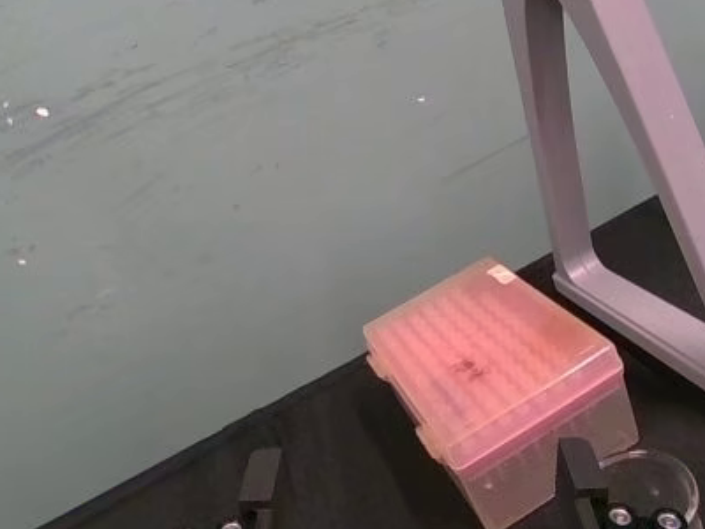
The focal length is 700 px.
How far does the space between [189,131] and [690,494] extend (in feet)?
1.78

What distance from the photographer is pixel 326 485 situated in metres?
0.35

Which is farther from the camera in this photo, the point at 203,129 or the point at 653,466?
the point at 203,129

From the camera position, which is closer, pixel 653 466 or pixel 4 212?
pixel 653 466

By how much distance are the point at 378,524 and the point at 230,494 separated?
0.325 feet

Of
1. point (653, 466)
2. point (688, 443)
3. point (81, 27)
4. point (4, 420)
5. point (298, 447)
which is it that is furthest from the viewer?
point (4, 420)

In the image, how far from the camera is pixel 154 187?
65.8 centimetres

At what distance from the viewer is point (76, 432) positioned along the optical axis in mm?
734

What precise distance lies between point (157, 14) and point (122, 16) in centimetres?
2.9

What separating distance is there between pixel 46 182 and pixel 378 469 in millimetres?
441

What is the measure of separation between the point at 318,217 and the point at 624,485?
508 millimetres

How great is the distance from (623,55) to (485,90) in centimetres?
46.6

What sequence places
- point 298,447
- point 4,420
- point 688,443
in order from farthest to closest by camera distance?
point 4,420
point 298,447
point 688,443

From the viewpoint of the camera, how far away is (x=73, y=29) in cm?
59.4

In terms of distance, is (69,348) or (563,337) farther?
(69,348)

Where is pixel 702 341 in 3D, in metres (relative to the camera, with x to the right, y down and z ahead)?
(0.148, 0.033, 0.290)

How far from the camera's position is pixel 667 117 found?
0.24 metres

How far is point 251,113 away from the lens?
0.65 meters

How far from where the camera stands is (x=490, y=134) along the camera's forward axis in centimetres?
70.9

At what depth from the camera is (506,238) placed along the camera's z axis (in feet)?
2.47

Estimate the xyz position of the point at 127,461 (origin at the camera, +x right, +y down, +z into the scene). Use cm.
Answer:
(-23.0, 20.1, 75.4)

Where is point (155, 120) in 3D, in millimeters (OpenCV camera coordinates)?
(-177, -131, 636)

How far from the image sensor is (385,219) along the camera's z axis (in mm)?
718
